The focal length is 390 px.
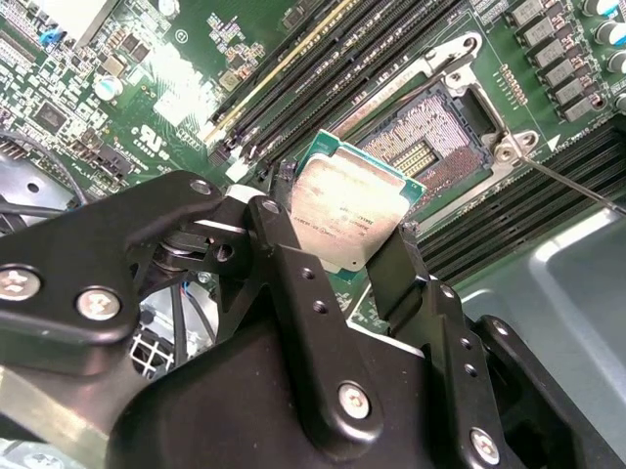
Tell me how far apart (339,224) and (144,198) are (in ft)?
0.236

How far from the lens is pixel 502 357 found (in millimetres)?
110

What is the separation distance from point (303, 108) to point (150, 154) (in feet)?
0.259

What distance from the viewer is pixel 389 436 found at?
2.70 inches

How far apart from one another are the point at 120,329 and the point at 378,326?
0.212 m

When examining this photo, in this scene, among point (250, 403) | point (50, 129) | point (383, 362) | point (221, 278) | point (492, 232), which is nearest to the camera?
point (250, 403)

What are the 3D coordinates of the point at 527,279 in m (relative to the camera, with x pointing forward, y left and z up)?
(0.211, -0.118, -0.027)

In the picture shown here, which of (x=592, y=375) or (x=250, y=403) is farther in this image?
(x=592, y=375)

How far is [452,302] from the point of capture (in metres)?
0.118

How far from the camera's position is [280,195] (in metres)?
0.136

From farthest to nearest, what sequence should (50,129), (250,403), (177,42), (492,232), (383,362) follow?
(492,232), (50,129), (177,42), (383,362), (250,403)

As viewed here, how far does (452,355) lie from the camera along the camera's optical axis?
9.1 cm

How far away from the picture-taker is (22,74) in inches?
6.58

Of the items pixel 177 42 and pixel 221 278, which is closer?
pixel 221 278

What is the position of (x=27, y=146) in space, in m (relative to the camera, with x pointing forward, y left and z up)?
(0.186, 0.138, 0.042)

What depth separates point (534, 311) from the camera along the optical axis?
19.7 cm

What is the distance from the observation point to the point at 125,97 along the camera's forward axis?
173mm

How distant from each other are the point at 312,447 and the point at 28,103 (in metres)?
0.195

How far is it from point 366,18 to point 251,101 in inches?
2.30

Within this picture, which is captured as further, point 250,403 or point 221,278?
point 221,278

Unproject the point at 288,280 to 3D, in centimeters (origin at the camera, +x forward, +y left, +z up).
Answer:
(8.4, 0.5, -1.1)

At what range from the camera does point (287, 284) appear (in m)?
0.083
